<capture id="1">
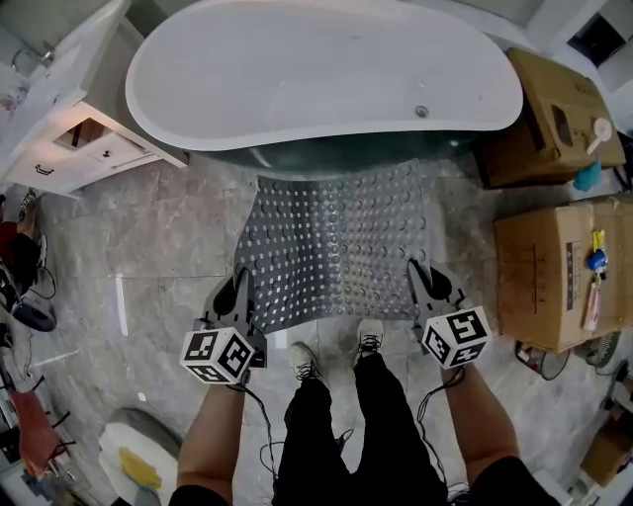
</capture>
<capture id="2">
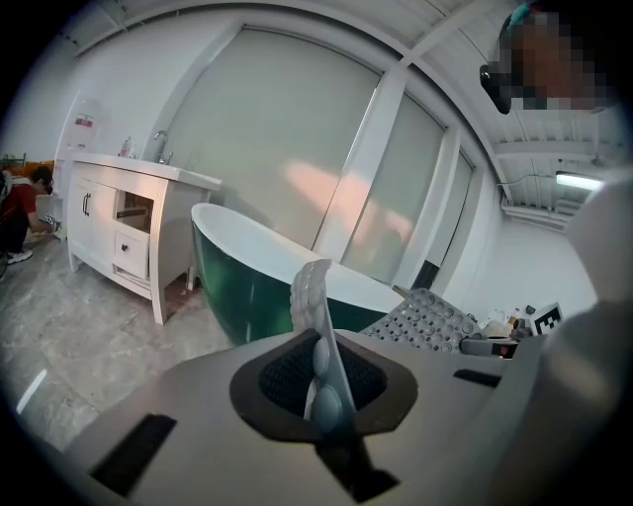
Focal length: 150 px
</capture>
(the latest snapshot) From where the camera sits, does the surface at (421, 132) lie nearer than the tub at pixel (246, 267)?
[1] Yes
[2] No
[2] No
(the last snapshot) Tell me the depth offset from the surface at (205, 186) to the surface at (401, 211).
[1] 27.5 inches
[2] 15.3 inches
[1] 27.5 inches
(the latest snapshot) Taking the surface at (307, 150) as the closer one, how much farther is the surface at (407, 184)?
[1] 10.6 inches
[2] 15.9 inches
[1] 10.6 inches
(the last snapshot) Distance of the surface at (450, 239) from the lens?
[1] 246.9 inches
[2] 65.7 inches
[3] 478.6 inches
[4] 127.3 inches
[2] 65.7 inches
